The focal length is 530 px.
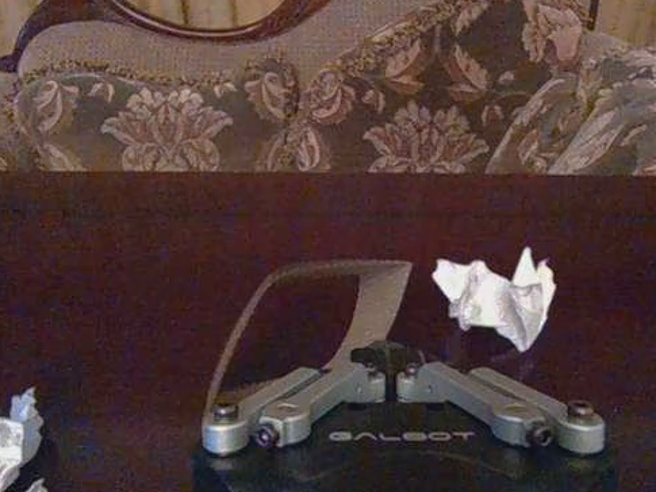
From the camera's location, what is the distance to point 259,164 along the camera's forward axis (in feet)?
4.550

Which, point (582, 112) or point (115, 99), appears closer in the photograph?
point (582, 112)

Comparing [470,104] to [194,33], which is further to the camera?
[194,33]

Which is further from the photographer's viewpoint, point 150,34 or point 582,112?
point 150,34

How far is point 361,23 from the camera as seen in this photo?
4.658 ft

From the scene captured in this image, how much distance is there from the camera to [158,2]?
1962 millimetres

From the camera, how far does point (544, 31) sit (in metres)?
1.208

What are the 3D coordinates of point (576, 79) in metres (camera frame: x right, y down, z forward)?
(0.526, -0.354, 1.078)

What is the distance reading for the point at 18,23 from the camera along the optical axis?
6.622ft

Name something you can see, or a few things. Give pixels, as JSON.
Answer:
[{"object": "crumpled paper wad", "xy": [497, 296]}]

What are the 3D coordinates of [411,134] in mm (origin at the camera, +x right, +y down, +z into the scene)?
(208, -277, 1294)

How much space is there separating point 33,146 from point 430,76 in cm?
100.4

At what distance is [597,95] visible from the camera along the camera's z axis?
3.288 ft

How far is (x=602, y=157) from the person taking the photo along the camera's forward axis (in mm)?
834

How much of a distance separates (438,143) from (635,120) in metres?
0.531

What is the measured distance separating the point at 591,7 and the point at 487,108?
0.508 metres

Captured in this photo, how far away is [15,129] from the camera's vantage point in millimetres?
1351

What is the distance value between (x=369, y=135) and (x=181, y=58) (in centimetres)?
58.6
